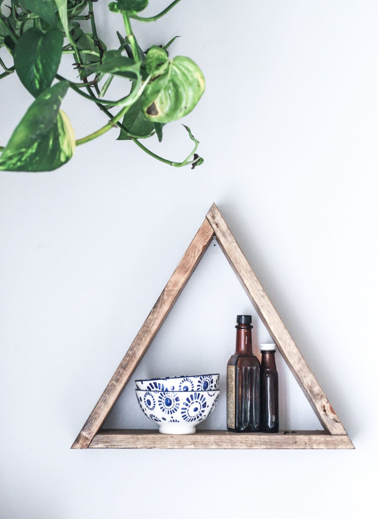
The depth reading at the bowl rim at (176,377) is 101.7 centimetres.
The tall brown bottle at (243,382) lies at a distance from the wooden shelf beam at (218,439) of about 9.3 centimetres.
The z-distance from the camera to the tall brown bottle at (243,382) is 104.0 centimetres.
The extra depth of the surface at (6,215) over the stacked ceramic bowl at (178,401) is 16.3 centimetres.
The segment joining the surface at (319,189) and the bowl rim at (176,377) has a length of 39.4 centimetres.
